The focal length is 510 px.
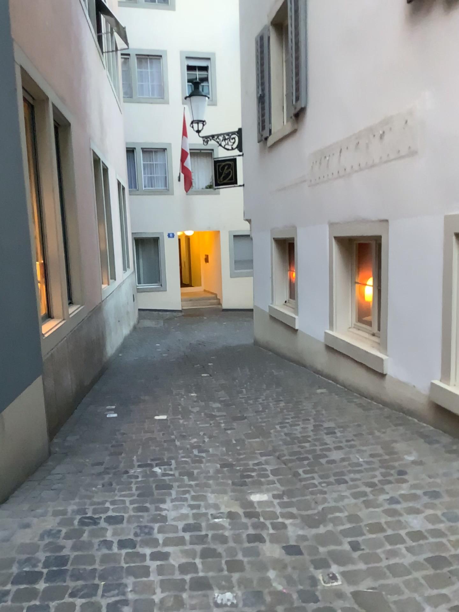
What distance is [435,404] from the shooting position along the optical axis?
144 inches

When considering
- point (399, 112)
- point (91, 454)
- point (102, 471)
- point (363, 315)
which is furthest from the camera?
point (363, 315)

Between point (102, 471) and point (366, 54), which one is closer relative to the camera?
point (102, 471)

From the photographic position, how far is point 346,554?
219 cm

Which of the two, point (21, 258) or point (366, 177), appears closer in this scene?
point (21, 258)

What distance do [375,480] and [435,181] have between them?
6.68 ft

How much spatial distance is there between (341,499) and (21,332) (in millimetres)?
2062

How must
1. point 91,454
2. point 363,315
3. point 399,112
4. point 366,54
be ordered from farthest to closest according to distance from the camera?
point 363,315, point 366,54, point 399,112, point 91,454

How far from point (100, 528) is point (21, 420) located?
0.91 m

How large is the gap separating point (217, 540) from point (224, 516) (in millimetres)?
223

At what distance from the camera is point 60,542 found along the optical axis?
2.23 meters

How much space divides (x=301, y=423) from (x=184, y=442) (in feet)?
3.18

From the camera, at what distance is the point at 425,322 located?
374 centimetres

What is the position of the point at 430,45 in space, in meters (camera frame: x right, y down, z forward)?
(1.36, -1.72, 3.43)

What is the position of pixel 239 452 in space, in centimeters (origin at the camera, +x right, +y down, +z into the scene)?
(7, 104, 346)

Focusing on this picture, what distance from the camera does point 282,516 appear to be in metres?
2.51

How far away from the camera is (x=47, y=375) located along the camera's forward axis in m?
3.91

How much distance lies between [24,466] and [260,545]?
148 cm

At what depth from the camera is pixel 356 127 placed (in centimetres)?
460

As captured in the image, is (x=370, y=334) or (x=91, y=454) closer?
(x=91, y=454)

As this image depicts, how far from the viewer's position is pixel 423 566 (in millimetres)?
2078

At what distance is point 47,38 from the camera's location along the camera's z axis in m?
4.85

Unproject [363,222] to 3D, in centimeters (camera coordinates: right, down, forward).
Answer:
(126, -72, 472)
